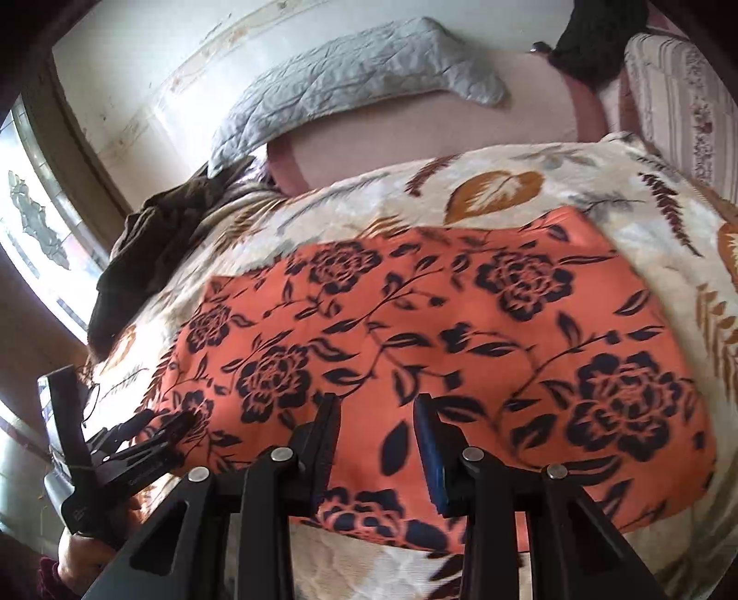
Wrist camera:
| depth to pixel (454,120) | 0.44 metres. |
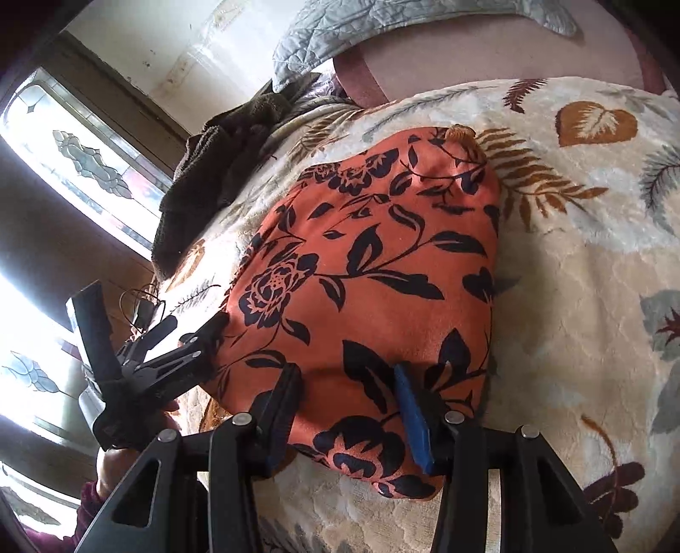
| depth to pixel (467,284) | 0.12 metres. |
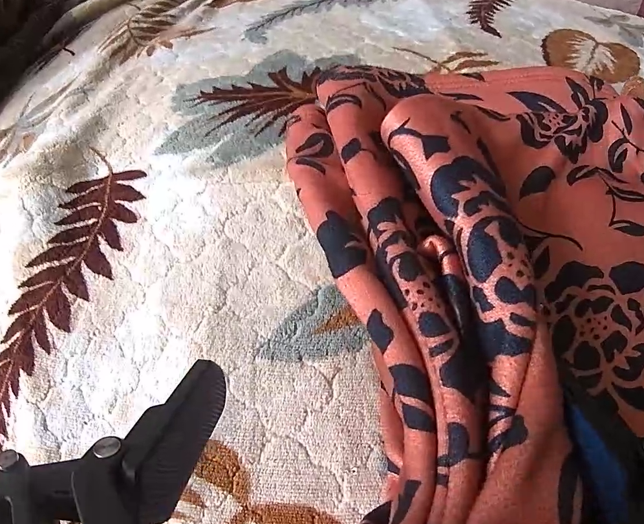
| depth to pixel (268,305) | 0.18 metres. |
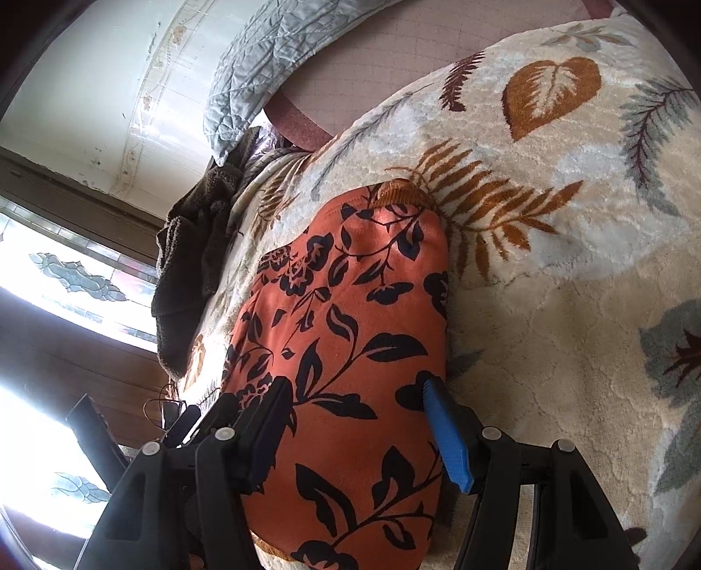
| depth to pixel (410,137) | 0.26 metres. |
